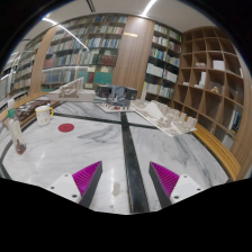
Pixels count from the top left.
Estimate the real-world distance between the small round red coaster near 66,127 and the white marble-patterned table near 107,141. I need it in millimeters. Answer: 228
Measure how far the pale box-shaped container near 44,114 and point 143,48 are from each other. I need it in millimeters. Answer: 2482
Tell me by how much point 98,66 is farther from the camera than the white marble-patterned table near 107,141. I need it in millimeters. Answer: 1608
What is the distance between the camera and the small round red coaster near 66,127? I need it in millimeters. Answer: 435
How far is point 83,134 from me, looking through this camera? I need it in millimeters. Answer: 422
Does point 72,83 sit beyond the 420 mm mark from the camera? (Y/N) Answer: Y
